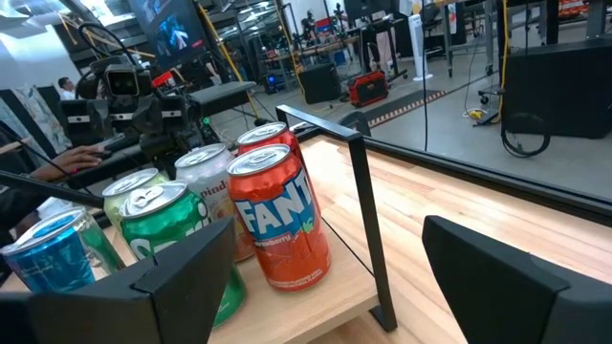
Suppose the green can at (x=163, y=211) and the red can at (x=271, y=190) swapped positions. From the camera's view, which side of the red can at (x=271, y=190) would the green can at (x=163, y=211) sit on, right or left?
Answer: right
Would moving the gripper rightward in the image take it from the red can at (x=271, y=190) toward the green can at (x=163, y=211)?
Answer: no
